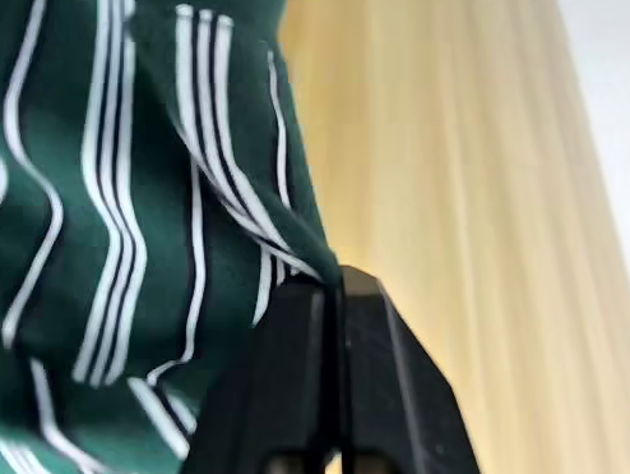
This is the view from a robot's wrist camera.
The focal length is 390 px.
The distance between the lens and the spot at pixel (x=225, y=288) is 9 cm.
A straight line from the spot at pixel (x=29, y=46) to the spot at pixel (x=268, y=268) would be 9 cm long.
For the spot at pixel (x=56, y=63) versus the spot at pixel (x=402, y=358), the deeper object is the spot at pixel (x=56, y=63).
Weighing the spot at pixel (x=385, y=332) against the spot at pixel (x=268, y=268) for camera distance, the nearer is the spot at pixel (x=385, y=332).
